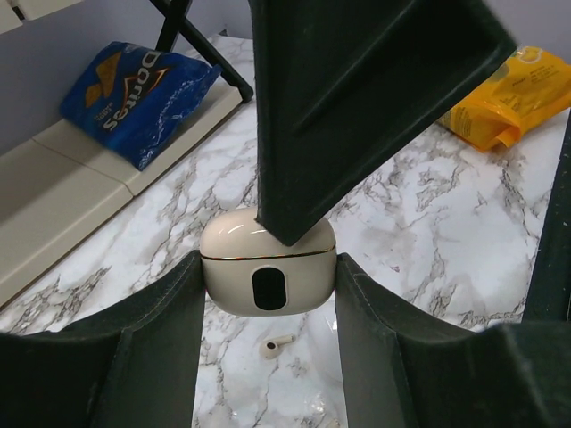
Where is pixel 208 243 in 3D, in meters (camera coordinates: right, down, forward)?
(-0.030, 0.010, 0.130)

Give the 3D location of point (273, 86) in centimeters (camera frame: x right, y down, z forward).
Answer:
(-0.4, -3.5, 9.1)

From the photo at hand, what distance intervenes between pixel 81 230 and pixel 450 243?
0.403 meters

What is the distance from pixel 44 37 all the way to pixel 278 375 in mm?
603

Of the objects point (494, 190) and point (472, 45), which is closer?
point (472, 45)

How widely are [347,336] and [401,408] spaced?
5.1 centimetres

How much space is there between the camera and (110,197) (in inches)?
16.52

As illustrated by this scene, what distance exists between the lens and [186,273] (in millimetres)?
118

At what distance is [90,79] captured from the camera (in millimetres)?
570

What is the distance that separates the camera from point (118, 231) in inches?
16.38

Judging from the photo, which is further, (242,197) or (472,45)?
(242,197)

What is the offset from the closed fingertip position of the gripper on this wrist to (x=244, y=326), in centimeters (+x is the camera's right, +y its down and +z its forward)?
(-3.2, 7.9, 16.5)

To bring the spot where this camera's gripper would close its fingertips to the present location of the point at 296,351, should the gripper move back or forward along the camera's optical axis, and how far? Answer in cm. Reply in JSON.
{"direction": "forward", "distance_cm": 14.4}

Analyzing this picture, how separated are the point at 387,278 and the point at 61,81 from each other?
23.49 inches

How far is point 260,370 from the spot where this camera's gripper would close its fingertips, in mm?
174

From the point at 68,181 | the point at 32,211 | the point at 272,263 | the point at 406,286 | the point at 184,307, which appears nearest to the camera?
the point at 184,307

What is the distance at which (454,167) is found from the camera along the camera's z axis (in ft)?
1.365

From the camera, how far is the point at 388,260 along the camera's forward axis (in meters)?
0.341

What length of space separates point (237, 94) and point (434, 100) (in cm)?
49.9

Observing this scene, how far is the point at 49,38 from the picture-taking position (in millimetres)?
539

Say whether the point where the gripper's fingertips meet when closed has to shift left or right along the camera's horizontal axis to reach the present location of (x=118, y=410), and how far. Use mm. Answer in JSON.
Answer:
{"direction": "left", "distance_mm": 26}

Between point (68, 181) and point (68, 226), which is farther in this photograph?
point (68, 181)

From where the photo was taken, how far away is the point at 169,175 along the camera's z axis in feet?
1.560

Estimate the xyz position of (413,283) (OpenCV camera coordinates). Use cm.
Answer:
(11.6, 6.1, 32.1)

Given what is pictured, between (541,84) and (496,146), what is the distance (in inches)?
3.16

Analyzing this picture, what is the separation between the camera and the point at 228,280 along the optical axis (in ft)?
0.424

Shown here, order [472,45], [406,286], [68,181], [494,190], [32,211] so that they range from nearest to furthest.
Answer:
[472,45] < [406,286] < [494,190] < [32,211] < [68,181]
